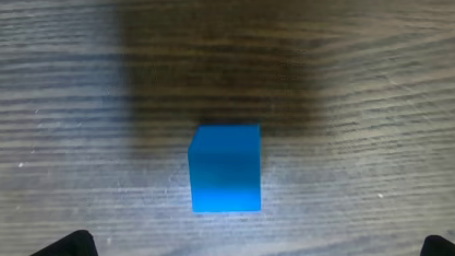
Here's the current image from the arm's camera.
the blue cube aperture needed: 25 mm
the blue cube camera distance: 126 mm
